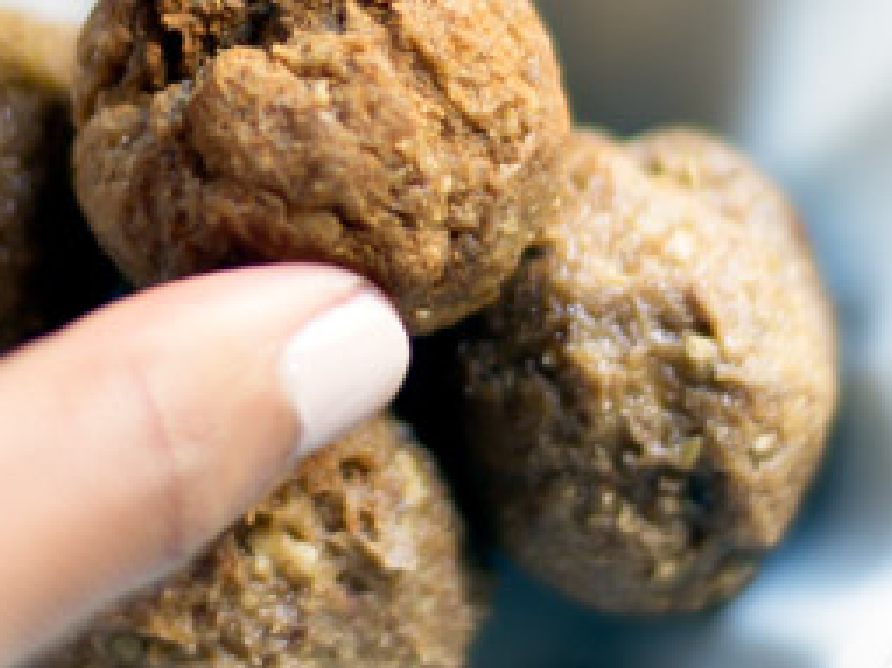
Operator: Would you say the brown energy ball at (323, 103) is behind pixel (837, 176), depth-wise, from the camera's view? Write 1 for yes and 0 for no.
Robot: 0
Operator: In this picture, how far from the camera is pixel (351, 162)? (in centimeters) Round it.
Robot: 24cm
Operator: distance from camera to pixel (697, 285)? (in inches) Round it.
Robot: 10in
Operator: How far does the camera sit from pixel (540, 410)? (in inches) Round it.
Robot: 10in
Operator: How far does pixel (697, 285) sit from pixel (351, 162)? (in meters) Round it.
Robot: 0.04m
